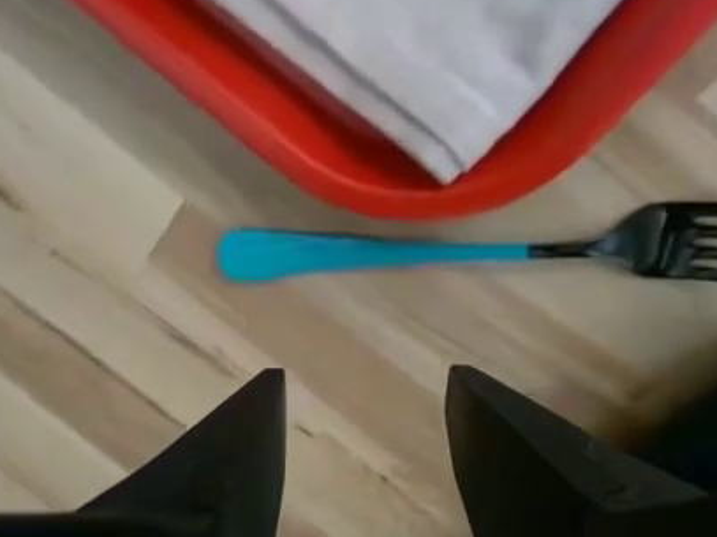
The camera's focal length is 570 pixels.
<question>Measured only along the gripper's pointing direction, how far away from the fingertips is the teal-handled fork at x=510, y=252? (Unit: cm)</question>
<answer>Something like 9.5 centimetres.</answer>
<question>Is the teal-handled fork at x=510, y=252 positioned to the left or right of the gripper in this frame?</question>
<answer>I'd say right.</answer>
